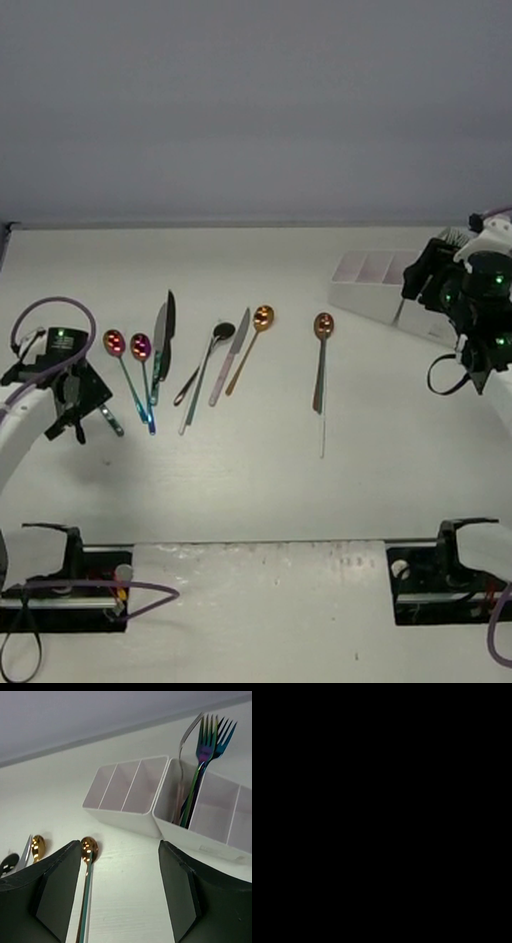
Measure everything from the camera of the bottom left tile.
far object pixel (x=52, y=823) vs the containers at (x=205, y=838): pixel (x=52, y=823)
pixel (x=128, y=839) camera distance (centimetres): 40.7
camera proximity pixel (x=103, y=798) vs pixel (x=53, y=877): pixel (x=53, y=877)
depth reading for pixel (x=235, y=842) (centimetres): 35.0
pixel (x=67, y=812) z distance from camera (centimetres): 46.7
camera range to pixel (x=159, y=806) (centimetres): 28.4
